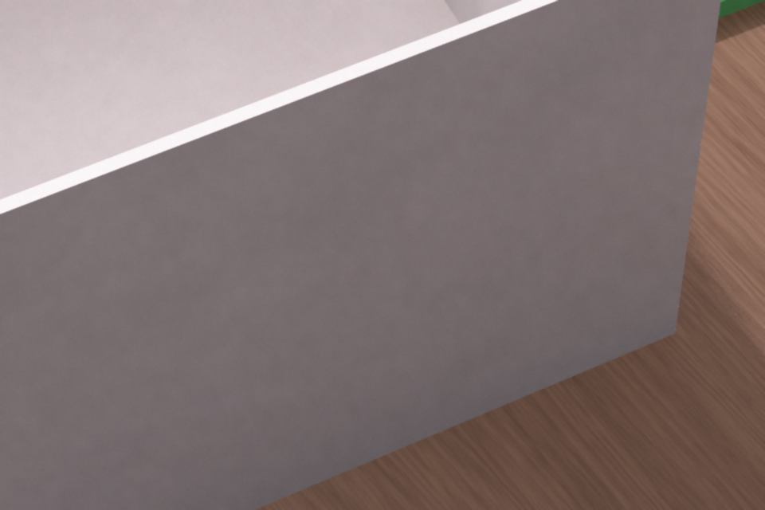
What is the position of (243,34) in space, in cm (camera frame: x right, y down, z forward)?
(-5.5, -8.7, 120.5)

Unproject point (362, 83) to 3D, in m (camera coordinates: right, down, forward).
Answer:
(-0.006, -0.052, 0.918)

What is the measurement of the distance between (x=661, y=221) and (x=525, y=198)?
0.072m

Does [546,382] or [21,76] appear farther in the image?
[21,76]

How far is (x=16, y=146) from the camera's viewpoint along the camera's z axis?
1173 millimetres

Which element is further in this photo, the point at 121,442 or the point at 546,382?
the point at 546,382

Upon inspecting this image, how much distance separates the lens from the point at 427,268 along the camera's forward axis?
1.014 metres

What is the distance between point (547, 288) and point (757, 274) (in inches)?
4.60

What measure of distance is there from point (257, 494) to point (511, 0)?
212 millimetres

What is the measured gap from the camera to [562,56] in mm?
956

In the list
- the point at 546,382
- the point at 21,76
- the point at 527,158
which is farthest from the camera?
the point at 21,76

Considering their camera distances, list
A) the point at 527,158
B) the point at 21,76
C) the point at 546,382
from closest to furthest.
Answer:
the point at 527,158 → the point at 546,382 → the point at 21,76

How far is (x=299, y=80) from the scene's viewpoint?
1192 millimetres

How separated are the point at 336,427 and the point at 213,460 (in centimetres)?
4.8

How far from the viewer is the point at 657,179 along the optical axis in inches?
40.87

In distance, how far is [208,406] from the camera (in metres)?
1.016

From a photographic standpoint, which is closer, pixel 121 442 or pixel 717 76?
pixel 121 442

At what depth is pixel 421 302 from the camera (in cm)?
102.8

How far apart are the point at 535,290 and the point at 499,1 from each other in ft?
0.482

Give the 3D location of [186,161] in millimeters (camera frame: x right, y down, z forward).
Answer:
(-58, -28, 907)

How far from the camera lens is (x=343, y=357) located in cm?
103.2

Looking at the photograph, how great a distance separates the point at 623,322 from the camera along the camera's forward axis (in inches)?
43.38

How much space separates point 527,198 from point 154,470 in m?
0.156
